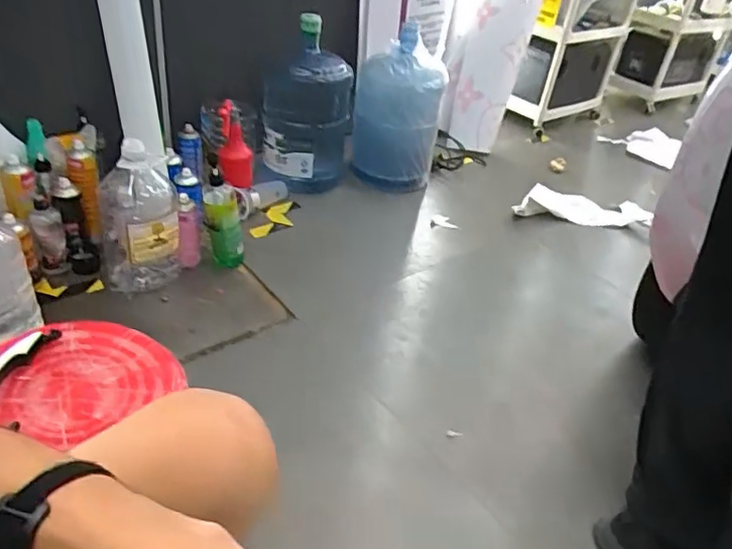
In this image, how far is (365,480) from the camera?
3.538 ft

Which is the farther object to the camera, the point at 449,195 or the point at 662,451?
the point at 449,195

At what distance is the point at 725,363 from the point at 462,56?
153.2 cm

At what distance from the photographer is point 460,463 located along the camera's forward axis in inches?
41.82

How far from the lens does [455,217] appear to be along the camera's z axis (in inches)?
66.83

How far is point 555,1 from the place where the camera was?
6.922 feet

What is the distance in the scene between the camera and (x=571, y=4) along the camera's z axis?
219.5cm

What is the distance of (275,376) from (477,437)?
41.5 centimetres

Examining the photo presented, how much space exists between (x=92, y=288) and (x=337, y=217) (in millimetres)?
674

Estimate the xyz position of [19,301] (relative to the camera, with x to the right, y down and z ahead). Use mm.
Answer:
(-665, 51, 1111)

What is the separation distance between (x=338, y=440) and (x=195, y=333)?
370 millimetres

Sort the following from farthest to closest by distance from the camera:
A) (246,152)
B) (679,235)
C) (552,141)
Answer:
(552,141), (246,152), (679,235)

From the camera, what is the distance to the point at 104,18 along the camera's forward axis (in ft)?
4.487

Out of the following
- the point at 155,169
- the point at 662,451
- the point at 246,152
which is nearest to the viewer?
the point at 662,451

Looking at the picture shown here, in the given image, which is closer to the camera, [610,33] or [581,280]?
[581,280]

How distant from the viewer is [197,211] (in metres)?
1.350

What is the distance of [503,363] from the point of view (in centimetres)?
128.9

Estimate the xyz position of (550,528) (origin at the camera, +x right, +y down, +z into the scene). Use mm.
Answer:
(306, 422, 963)

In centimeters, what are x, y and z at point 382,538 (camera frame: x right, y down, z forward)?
(2.9, 46.2, 101.4)

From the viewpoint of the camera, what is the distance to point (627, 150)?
7.460ft

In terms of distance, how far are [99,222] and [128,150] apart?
223 millimetres

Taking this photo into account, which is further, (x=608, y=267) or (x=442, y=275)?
(x=608, y=267)

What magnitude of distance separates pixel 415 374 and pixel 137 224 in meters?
0.650
